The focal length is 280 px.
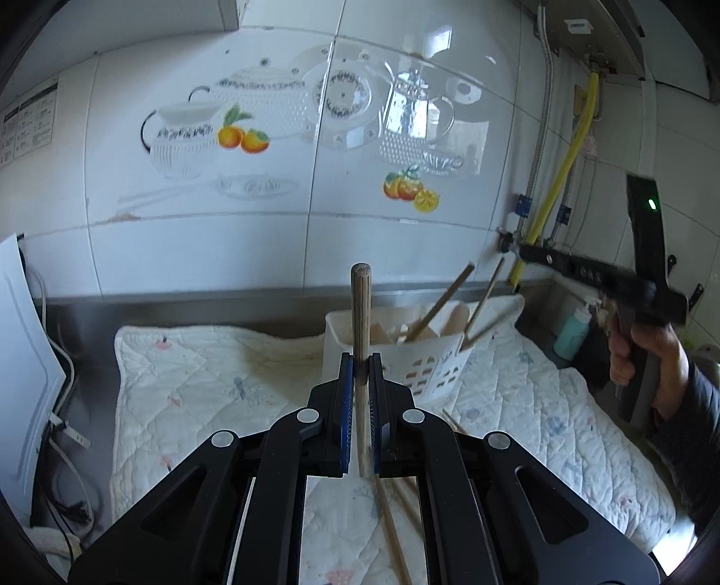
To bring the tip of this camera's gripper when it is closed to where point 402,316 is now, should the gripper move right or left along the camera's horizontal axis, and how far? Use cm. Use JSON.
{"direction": "right", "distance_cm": 4.9}

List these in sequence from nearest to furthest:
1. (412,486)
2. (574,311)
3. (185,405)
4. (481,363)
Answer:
(412,486), (185,405), (481,363), (574,311)

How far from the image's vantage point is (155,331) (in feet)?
0.994

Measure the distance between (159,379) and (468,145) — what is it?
0.592m

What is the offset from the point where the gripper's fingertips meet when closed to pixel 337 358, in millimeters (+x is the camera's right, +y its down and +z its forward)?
(-25, 31, 134)

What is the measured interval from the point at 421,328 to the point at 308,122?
0.274 m

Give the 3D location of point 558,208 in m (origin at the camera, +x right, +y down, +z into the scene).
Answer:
(0.427, -0.181, 0.475)

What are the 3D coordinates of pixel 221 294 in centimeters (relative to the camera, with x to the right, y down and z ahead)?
(-19.4, 0.5, 34.6)

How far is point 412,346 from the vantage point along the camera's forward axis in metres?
0.273

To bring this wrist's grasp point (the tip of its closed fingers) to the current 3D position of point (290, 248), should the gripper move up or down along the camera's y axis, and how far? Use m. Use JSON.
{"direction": "up", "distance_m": 0.092}

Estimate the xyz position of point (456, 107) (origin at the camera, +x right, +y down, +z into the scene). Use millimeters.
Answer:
(144, -280, 339)

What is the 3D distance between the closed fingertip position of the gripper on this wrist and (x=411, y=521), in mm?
229

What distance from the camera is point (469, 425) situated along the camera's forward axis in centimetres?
34.2

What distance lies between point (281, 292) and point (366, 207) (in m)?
0.168

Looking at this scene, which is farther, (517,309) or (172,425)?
(517,309)

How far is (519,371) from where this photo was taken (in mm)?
459

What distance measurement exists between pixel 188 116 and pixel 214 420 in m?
0.373

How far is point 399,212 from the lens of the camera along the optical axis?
0.396 metres

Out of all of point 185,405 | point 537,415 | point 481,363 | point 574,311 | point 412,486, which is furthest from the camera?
point 574,311

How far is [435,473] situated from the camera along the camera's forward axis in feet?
0.179

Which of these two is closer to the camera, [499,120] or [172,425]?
[172,425]

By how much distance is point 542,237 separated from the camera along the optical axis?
50.9 cm

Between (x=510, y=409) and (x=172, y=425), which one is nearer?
(x=172, y=425)

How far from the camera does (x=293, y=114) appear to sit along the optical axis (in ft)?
0.915

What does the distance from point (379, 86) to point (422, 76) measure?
7.1cm

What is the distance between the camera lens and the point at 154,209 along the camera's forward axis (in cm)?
26.7

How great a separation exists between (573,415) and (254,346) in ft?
1.788
